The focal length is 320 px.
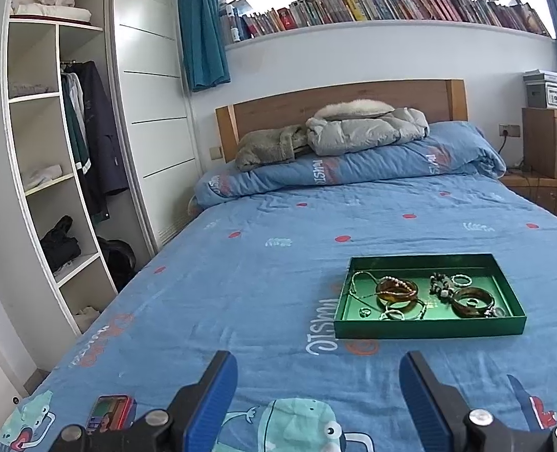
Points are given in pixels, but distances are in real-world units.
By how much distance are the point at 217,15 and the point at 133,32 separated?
24.18 inches

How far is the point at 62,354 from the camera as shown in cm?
94.3

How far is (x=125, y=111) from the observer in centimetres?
137.3

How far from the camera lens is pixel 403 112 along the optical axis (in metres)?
1.459

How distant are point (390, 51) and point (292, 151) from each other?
0.963 meters

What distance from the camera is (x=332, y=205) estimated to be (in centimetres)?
114.3

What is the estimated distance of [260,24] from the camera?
1.781 meters

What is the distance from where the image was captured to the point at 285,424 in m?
0.320

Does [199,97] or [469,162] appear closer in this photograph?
[469,162]

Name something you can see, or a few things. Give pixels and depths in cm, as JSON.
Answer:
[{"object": "folded duvet", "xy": [349, 167], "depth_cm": 140.0}, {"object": "green tray", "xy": [429, 328], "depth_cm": 38.7}, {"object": "bed", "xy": [271, 285], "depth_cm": 64.7}]

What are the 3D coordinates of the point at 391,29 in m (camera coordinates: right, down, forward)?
(0.636, -1.257, 1.593)

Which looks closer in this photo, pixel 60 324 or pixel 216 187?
pixel 60 324

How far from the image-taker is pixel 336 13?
1.645 m

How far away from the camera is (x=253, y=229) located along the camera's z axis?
3.372 ft

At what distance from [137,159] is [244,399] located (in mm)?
1422

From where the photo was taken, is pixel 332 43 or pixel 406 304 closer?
pixel 406 304

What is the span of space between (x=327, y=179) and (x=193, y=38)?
53.83 inches

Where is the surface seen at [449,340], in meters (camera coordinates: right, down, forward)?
(0.241, 0.158, 0.376)
